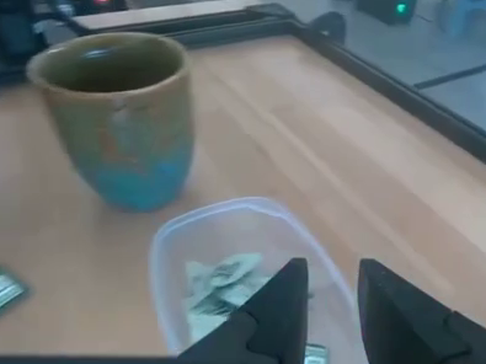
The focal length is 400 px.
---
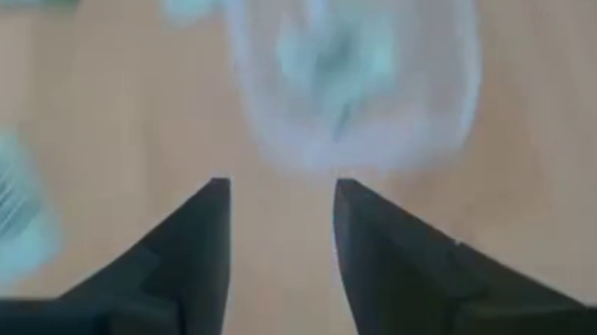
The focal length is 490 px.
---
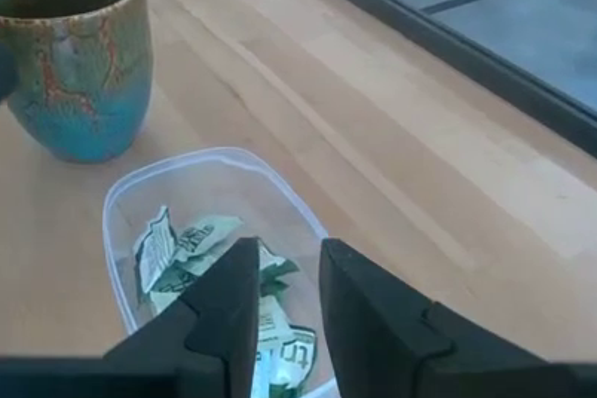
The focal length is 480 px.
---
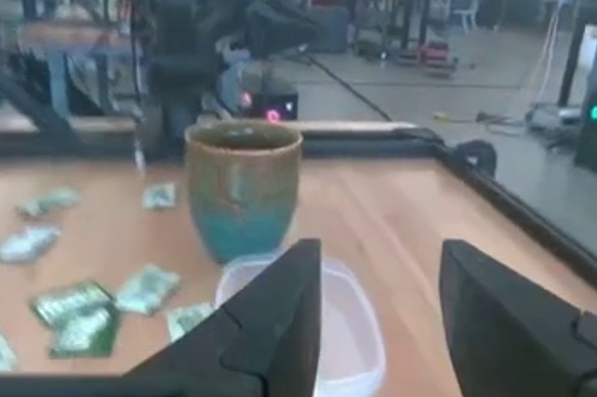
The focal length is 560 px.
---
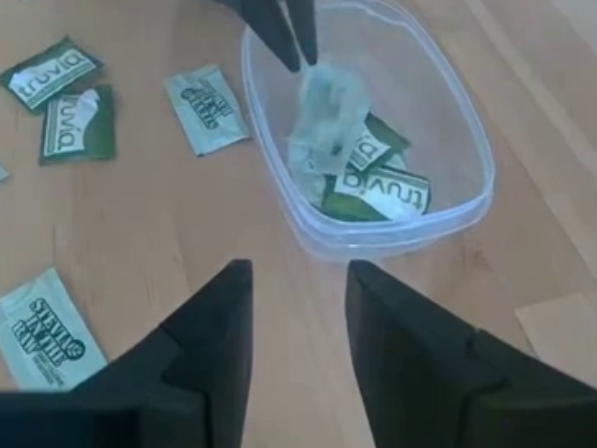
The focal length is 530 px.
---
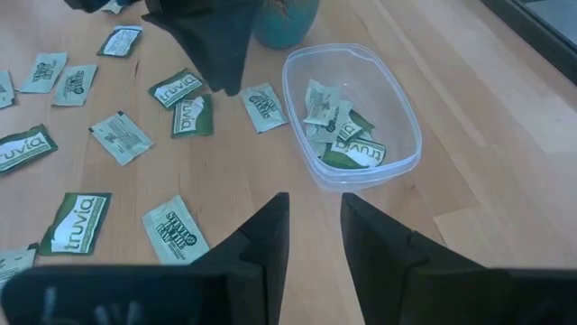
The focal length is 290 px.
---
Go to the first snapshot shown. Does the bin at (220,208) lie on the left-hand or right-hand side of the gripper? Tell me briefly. Left, no doubt.
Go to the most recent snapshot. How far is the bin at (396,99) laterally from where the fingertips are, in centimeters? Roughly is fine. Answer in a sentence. I'd say 9 cm right.
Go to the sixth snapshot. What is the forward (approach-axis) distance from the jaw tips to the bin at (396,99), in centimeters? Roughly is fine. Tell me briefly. About 17 cm, forward only.
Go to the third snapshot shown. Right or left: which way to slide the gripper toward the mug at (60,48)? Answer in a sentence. That's left.
